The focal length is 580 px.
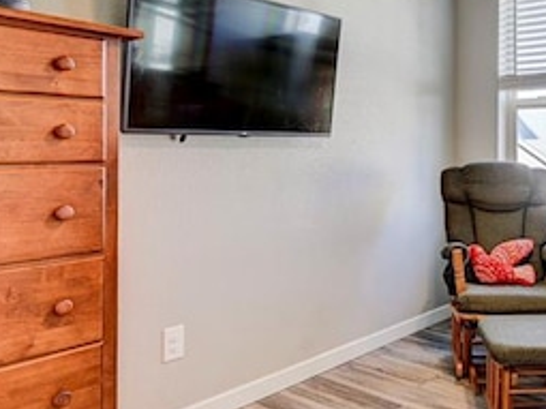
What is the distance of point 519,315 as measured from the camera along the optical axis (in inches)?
99.1

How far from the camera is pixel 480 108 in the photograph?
368 centimetres

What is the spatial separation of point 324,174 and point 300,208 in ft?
0.76

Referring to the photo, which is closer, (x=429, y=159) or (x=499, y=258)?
(x=499, y=258)

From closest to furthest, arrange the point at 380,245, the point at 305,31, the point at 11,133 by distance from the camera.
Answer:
the point at 11,133
the point at 305,31
the point at 380,245

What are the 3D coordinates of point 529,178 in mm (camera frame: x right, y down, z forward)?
(1445, -140, 3011)

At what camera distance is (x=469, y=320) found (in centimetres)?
270

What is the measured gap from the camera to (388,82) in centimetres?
337

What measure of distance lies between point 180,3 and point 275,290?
1379 mm

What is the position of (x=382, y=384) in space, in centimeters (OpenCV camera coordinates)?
(57, 90, 292)

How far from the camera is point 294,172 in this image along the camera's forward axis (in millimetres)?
2964

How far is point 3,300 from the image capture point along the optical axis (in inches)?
67.2

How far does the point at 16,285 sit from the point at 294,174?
1.49m

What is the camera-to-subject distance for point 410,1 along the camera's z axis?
11.3ft

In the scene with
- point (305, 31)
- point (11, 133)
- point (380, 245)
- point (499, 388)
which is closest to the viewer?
point (11, 133)

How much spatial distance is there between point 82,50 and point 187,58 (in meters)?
0.71

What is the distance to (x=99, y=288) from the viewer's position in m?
1.85

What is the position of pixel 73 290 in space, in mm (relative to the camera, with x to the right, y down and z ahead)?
(-506, 226, 1808)

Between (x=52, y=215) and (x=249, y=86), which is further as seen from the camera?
(x=249, y=86)

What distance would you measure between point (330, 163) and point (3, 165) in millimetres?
1729

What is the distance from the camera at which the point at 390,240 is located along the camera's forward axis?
3461mm

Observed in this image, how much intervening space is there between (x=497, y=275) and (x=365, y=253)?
79 centimetres

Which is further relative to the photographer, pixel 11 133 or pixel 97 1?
pixel 97 1
